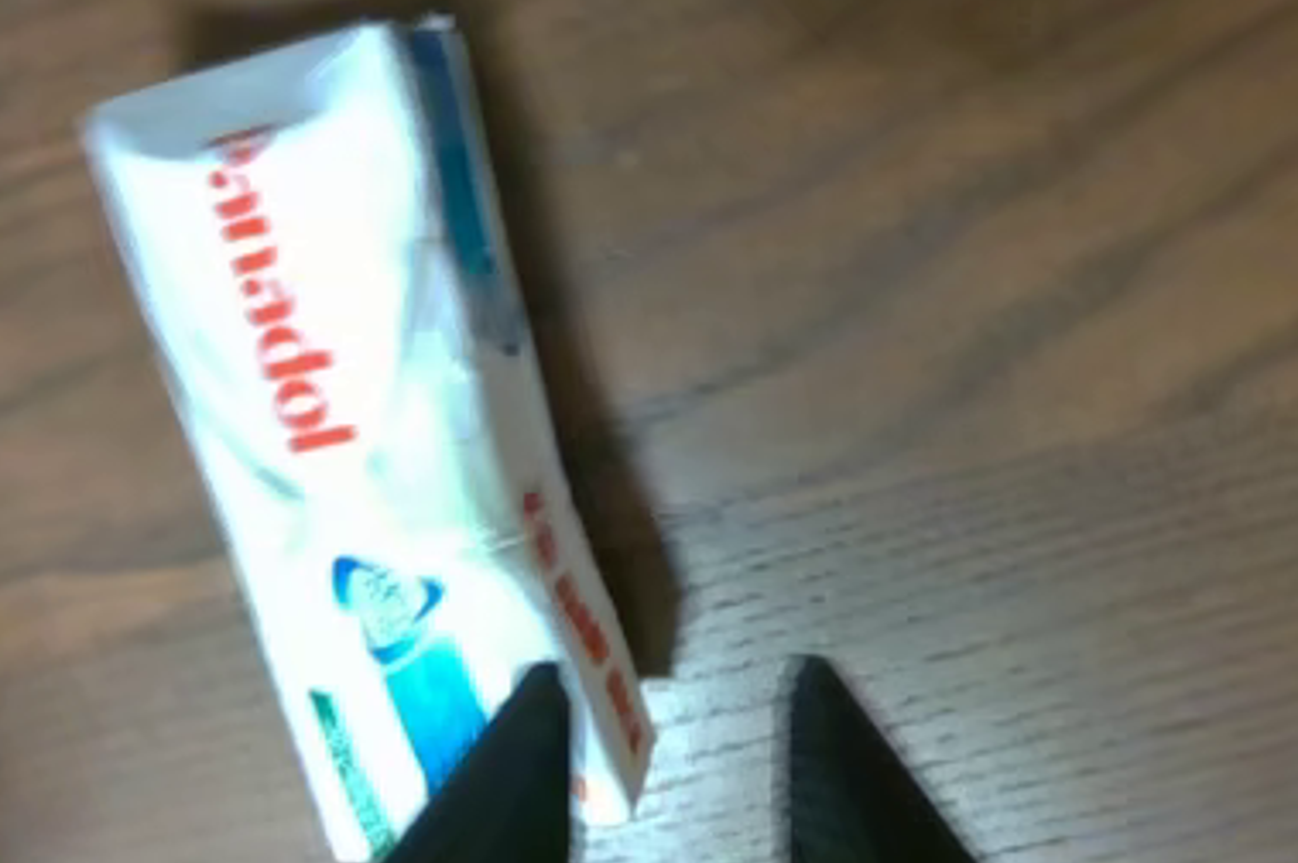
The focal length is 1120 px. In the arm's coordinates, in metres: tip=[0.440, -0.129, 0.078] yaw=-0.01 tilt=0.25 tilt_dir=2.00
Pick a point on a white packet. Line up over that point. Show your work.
White packet: at (289, 166)
Where the gripper would land: (737, 444)
Error right in the image ≈ -0.058 m
Error up in the image ≈ 0.045 m
Image right, in the arm's axes = (cos(yaw), sin(yaw)) = (cos(-0.01), sin(-0.01)) = (1.000, -0.010)
Image up, in the arm's axes = (-sin(yaw), cos(yaw)) = (0.010, 1.000)
Move = error right × image right + error up × image up = -0.058 × (1.000, -0.010) + 0.045 × (0.010, 1.000) = (-0.058, 0.046) m
Target = tip + move = (0.440, -0.129) + (-0.058, 0.046) = (0.382, -0.083) m
Length of the move = √((-0.058)² + 0.046²) = 0.074 m
Already lined up (within 0.02 m)? 0.074 ≥ 0.02, so no
